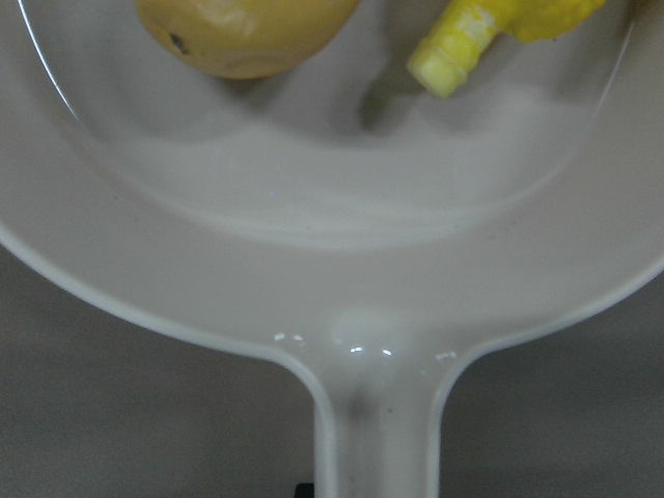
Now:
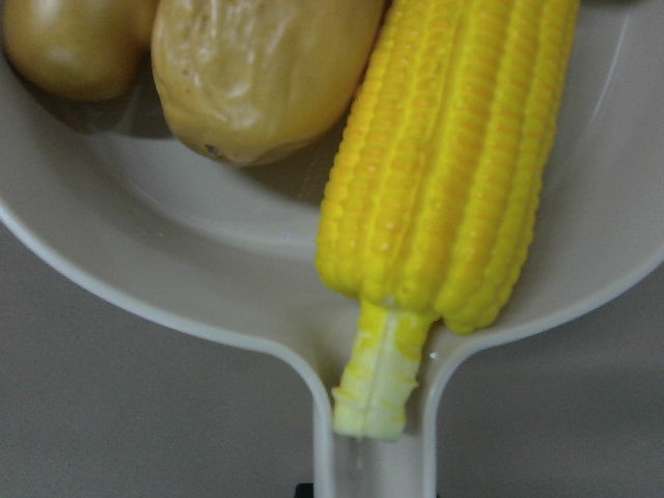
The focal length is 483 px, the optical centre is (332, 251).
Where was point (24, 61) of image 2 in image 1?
out of view
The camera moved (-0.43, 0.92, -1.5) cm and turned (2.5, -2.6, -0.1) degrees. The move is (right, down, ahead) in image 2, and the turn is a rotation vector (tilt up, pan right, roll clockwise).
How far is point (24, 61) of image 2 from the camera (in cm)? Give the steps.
In image 1: out of view, so can't triangulate
Depth ≈ 14.1 cm
